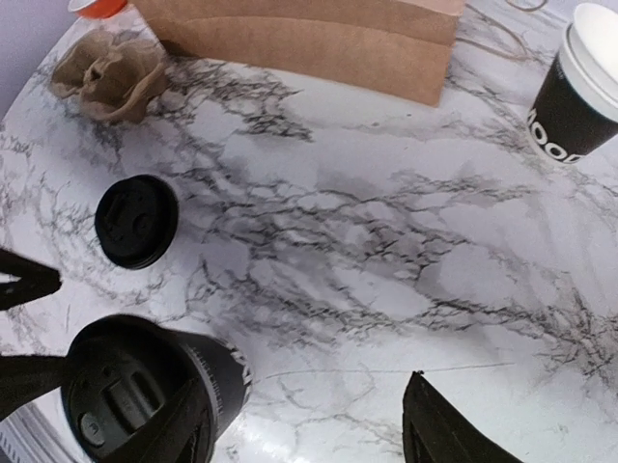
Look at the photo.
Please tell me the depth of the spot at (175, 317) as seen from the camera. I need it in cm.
25.2 centimeters
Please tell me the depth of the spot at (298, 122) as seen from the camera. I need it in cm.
28.3 centimeters
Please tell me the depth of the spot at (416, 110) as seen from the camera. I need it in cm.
26.8 centimeters
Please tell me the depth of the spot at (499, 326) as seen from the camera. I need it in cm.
21.0 centimeters
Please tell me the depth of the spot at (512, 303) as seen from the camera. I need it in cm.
21.3 centimeters
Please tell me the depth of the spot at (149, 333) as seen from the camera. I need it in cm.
13.4 centimeters
